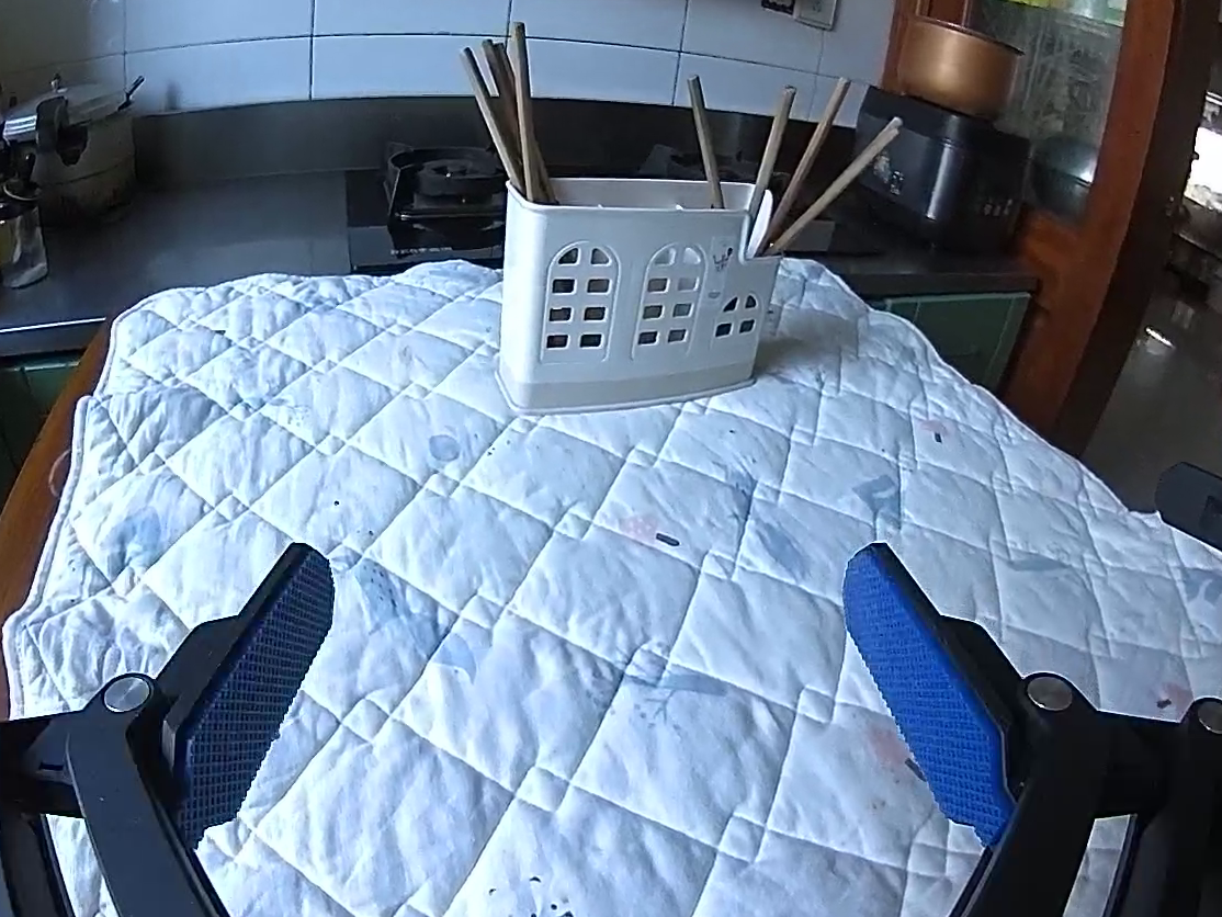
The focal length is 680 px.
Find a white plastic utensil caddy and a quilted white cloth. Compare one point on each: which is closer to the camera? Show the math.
White plastic utensil caddy: pixel (632, 291), depth ≈ 42.5 cm
Quilted white cloth: pixel (589, 800), depth ≈ 22.0 cm
Depths: 22.0 < 42.5
Closer: quilted white cloth
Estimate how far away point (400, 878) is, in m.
0.181
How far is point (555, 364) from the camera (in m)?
0.439
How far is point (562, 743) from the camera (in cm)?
24.3
